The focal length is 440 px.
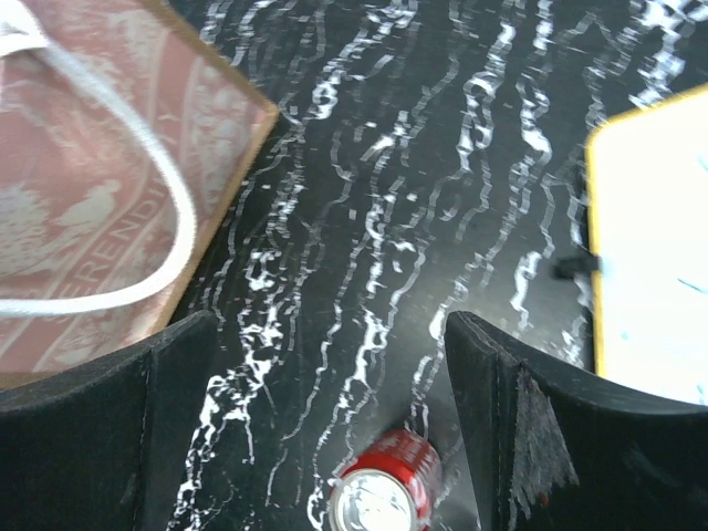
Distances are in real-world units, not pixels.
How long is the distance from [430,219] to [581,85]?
18.1cm

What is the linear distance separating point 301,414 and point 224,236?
0.660 feet

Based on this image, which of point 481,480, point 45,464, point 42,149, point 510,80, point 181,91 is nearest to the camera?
point 45,464

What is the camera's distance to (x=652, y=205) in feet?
1.013

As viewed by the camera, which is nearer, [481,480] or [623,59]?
[481,480]

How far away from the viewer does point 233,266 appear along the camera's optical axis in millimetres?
452

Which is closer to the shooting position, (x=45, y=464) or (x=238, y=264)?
(x=45, y=464)

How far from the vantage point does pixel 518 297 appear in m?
0.370

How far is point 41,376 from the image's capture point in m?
0.371

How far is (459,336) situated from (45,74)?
268 mm

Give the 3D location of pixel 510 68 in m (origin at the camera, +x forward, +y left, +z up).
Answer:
(0.411, -0.148, 0.192)

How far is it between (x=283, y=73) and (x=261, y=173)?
118 mm

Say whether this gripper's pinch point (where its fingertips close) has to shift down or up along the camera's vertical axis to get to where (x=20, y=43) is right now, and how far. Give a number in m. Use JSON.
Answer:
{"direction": "up", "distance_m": 0.135}

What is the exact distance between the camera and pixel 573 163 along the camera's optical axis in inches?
14.90

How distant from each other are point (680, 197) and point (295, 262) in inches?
12.49

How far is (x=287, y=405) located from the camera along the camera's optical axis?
40.7 cm

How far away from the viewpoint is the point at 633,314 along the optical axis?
308mm

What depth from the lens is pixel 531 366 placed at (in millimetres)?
93

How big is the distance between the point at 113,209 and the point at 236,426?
0.228 meters

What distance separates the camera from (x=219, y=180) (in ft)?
1.424

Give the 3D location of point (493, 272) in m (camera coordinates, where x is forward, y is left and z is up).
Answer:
(0.380, -0.121, -0.003)

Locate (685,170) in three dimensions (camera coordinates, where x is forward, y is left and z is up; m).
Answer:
(0.296, -0.227, 0.068)

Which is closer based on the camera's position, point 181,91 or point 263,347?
point 181,91

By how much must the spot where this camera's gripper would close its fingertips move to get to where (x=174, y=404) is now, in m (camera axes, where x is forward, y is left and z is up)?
(-0.039, 0.038, -0.017)

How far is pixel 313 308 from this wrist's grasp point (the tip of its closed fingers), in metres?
0.272

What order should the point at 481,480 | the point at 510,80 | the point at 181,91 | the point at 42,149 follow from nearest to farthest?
1. the point at 481,480
2. the point at 42,149
3. the point at 181,91
4. the point at 510,80

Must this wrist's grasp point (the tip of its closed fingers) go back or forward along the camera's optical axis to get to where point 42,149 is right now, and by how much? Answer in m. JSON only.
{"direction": "forward", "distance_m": 0.103}
